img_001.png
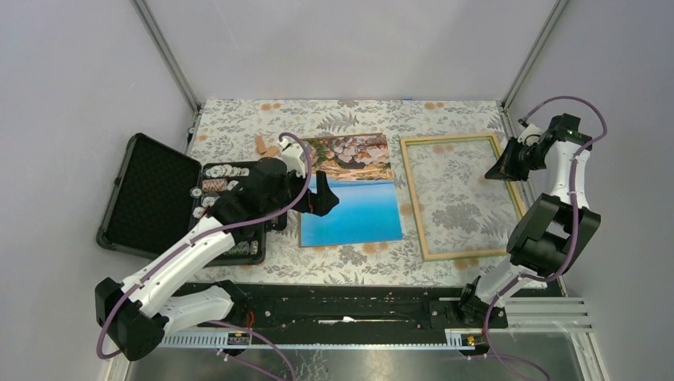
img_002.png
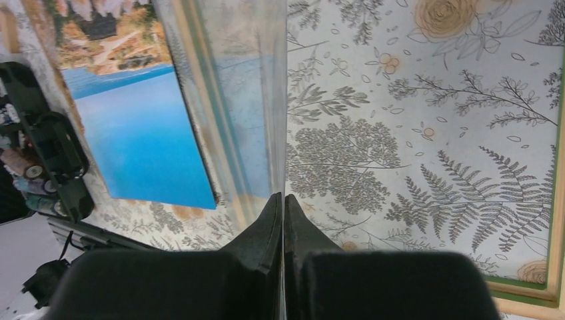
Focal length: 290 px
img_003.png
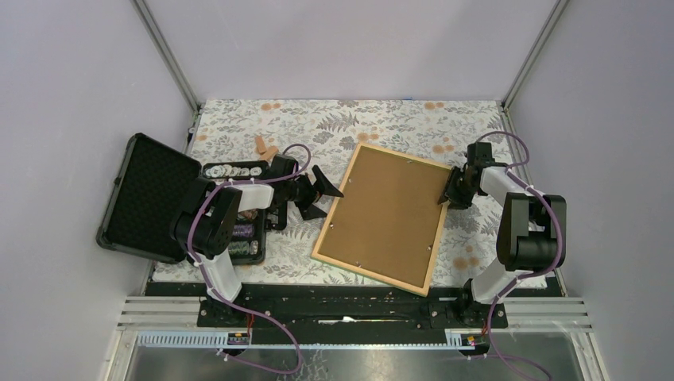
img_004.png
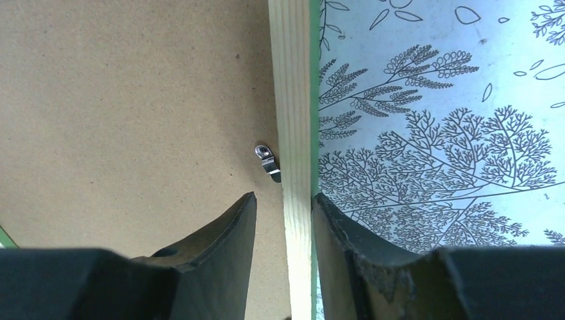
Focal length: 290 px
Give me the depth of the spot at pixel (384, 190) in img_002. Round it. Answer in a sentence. That's 28cm.
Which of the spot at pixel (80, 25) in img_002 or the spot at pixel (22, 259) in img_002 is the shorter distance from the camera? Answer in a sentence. Pretty sure it's the spot at pixel (80, 25) in img_002.
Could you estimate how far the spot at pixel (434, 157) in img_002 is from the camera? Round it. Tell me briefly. 25cm, roughly.
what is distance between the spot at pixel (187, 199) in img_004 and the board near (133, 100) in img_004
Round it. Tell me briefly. roughly 7cm
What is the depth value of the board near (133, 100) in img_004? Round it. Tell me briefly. Close to 16cm.
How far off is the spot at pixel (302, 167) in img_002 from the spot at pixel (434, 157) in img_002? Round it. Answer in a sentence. They're about 13cm apart.
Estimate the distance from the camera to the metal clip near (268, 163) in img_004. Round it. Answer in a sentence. I'd say 16cm.
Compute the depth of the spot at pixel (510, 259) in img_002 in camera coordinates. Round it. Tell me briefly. Maybe 25cm.
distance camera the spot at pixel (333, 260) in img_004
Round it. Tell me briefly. 9cm from the camera.
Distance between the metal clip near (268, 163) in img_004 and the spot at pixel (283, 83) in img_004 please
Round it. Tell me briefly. Around 5cm, point to point.
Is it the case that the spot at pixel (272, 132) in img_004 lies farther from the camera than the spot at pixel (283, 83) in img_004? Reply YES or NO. YES
